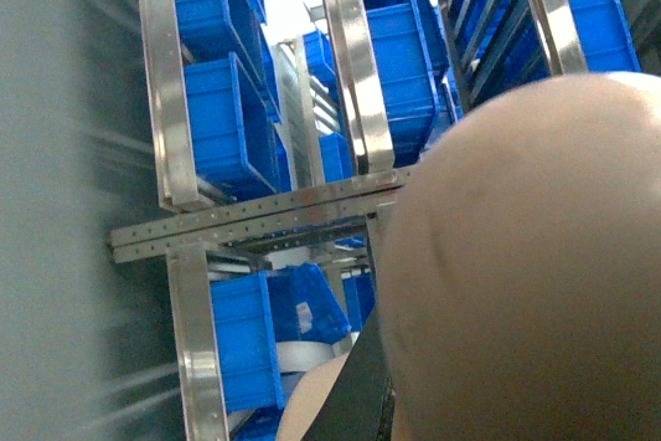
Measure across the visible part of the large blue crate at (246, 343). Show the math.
Real size: about 14.8 cm
Edge pixels: (219, 348), (273, 340)
Size in pixels = sqrt((273 - 219)^2 + (348 - 340)^2) = 55 px
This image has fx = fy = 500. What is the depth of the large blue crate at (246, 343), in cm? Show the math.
Distance = focal length * real size / size in pixels = 500 * 14.8 / 55 = 134.5 cm
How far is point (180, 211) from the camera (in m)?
1.44
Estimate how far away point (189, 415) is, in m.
1.24
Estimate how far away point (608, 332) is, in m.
0.05
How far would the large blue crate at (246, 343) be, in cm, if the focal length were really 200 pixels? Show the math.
Distance = focal length * real size / size in pixels = 200 * 14.8 / 55 = 53.8 cm
